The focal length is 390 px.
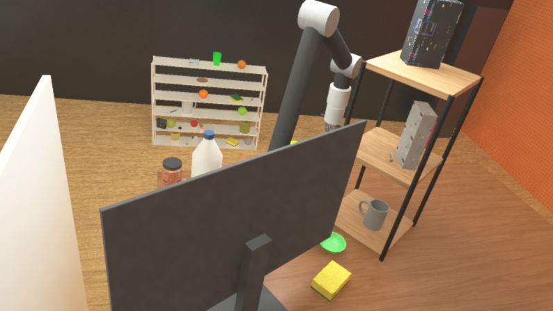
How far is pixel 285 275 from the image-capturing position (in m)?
1.11

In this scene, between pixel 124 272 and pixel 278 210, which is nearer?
pixel 124 272

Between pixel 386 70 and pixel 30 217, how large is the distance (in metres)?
0.96

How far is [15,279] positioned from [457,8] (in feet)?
4.00

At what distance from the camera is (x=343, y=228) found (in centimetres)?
129.7

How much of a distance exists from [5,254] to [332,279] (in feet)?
2.55

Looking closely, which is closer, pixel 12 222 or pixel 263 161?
pixel 263 161

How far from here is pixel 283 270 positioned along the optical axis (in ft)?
3.69

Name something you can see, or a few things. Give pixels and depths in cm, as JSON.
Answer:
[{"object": "box", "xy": [415, 134], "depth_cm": 108.1}, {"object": "jar", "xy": [171, 171], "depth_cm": 125.0}, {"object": "bowl", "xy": [333, 243], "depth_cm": 124.6}, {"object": "sponge", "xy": [330, 280], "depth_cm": 107.8}]

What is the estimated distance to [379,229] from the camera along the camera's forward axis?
1313mm

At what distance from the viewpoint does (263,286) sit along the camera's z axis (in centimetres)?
105.6

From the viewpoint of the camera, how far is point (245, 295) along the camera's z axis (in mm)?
875

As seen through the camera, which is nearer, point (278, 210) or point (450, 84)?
point (278, 210)

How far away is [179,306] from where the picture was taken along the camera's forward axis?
769 mm

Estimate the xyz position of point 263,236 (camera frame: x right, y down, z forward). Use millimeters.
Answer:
(-27, 173, 837)

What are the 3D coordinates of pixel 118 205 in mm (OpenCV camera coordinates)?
(-221, 70, 542)

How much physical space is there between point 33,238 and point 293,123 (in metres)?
0.70

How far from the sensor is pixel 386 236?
4.253 feet
